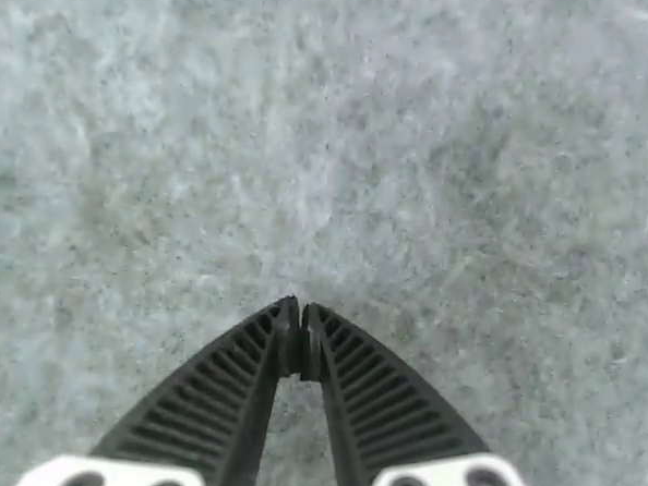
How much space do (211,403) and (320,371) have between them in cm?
3.0

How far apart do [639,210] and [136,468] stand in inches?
6.12

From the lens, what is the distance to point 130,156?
128mm

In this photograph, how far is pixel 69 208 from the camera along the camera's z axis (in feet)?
0.411

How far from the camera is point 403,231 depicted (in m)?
0.140

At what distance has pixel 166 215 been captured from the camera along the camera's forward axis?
12.9 cm

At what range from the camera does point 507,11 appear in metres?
0.147

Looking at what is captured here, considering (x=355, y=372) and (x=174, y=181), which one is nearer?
(x=355, y=372)

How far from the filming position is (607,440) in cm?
14.9

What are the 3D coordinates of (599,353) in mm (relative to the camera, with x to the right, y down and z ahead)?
(85, 34, 150)

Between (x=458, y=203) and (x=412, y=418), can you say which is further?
(x=458, y=203)

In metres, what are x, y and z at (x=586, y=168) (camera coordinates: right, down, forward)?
(0.081, -0.023, 0.150)

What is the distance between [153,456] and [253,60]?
10.0 centimetres

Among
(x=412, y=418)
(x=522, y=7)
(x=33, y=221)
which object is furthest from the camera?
(x=522, y=7)

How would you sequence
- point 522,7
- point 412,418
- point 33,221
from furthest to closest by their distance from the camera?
1. point 522,7
2. point 33,221
3. point 412,418

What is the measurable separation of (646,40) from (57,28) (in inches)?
6.83

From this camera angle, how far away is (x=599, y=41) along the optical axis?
0.151 metres

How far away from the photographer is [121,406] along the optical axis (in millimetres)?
126

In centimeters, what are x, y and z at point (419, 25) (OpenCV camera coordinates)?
(2.8, -6.3, 14.2)

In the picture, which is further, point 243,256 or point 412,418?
point 243,256

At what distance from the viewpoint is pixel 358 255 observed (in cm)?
13.7

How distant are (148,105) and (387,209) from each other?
0.228 feet
